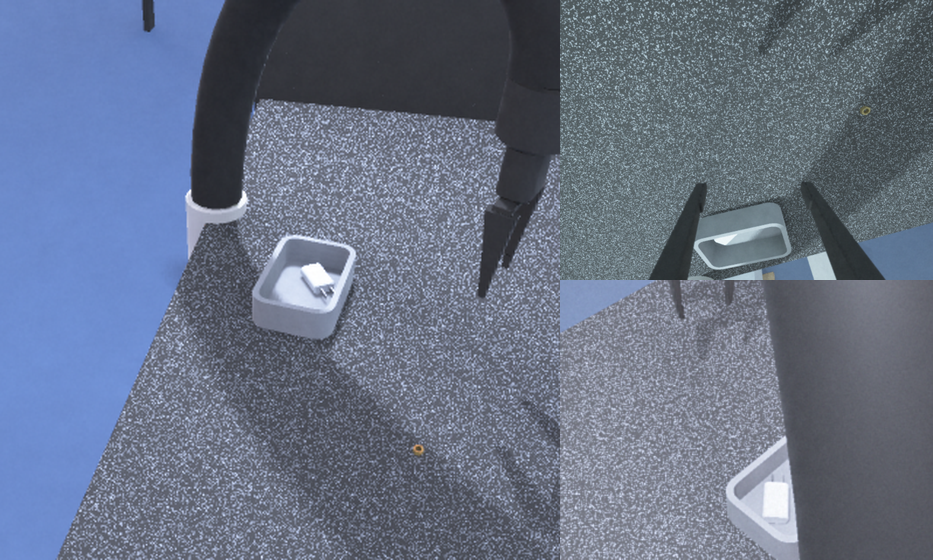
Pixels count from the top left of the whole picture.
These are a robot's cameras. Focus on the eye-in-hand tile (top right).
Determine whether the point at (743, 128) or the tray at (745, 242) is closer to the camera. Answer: the point at (743, 128)
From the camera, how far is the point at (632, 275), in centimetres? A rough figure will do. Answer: 41 centimetres
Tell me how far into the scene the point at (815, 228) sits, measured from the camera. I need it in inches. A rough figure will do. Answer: 14 inches
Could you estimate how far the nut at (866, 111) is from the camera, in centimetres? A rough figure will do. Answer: 23 centimetres
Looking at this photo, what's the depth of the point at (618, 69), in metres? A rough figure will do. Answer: 0.19 metres
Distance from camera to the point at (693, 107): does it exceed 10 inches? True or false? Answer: false
